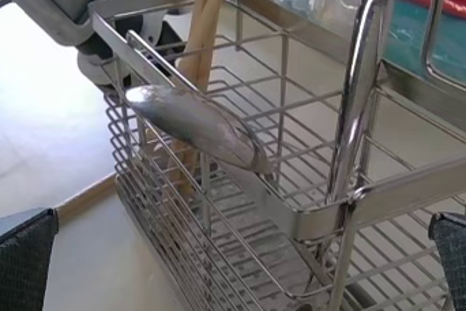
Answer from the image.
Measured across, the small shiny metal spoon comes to 0.015 meters.
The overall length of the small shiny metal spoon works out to 0.045 meters.
